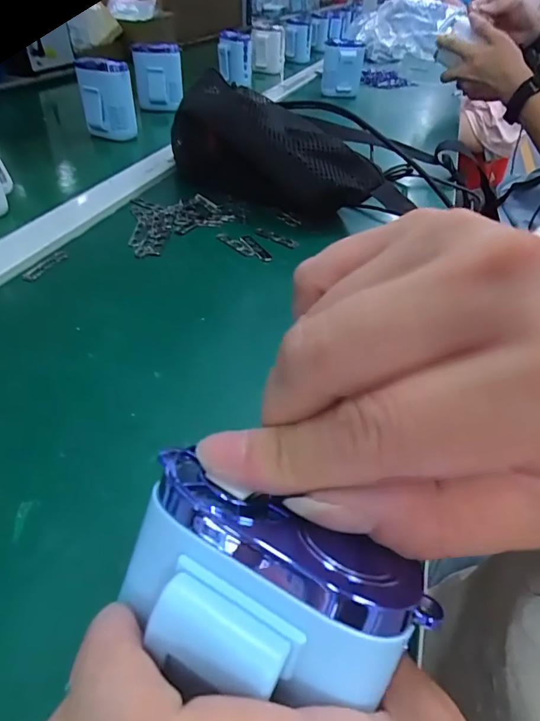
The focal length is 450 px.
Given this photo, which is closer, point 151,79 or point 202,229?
point 202,229

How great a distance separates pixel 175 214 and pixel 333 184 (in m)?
0.144

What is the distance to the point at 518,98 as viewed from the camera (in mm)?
645

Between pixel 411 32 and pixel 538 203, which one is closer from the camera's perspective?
pixel 538 203

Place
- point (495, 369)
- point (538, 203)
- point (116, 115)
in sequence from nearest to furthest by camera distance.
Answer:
point (495, 369) < point (116, 115) < point (538, 203)

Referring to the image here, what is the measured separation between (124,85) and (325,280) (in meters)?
0.552

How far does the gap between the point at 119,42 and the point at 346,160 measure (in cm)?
92.3

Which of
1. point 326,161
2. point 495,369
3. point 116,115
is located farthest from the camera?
point 116,115

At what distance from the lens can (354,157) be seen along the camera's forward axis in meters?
0.377

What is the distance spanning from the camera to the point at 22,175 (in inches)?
32.16

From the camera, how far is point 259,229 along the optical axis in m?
0.393

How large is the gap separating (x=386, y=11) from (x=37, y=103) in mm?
884

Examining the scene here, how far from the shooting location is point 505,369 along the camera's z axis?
3.25 inches

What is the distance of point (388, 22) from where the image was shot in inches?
44.93

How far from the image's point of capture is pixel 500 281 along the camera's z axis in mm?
87

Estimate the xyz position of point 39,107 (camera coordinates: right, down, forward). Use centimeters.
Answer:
(-42.4, -46.4, 82.1)

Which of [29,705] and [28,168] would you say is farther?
[28,168]

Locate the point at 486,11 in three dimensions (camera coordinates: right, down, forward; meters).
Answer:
(0.336, -0.541, 0.694)

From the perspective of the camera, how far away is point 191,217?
15.82 inches

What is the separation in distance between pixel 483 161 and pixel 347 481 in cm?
182.8

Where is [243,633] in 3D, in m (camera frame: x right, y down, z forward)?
(-0.005, 0.054, 0.088)

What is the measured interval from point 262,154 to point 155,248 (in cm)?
12.2

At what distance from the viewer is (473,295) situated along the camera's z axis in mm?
89
